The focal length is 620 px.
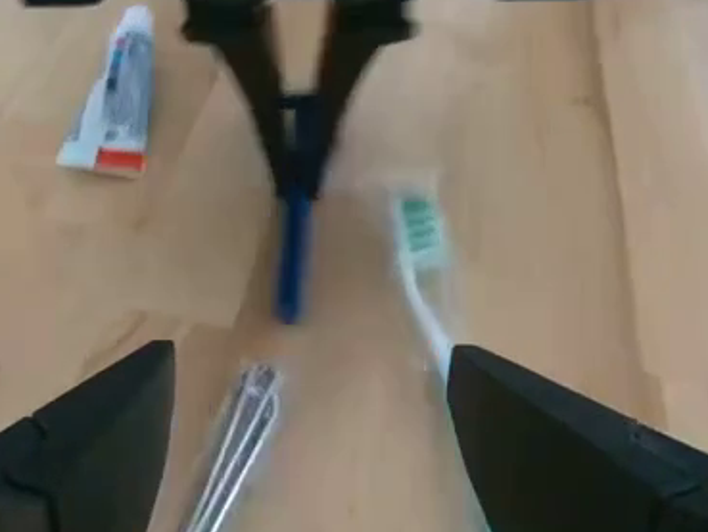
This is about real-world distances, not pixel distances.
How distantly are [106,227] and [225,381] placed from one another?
8.4 centimetres

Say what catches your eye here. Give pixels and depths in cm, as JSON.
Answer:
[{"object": "green-bristled toothbrush", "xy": [421, 229], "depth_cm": 24.7}]

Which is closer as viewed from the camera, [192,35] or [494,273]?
[192,35]

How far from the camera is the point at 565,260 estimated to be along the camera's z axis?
25.0 cm

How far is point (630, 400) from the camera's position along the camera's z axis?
0.715 feet

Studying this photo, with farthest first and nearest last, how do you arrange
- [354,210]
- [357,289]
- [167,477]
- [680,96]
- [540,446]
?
1. [680,96]
2. [354,210]
3. [357,289]
4. [167,477]
5. [540,446]

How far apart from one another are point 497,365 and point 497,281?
14.7 centimetres

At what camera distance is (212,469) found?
184mm

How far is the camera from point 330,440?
0.198 metres

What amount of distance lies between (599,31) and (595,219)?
0.134m

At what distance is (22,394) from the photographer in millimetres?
196

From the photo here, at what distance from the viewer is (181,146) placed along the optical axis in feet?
0.886

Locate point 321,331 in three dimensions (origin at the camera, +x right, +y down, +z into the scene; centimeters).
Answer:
(-1.2, 2.3, 22.1)

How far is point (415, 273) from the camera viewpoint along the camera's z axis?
239 mm

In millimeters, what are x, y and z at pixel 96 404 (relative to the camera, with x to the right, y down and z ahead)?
(-33, 18, 76)

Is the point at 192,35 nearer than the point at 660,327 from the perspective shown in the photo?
Yes

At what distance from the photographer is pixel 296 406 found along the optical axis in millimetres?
204

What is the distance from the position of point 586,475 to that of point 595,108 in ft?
0.869
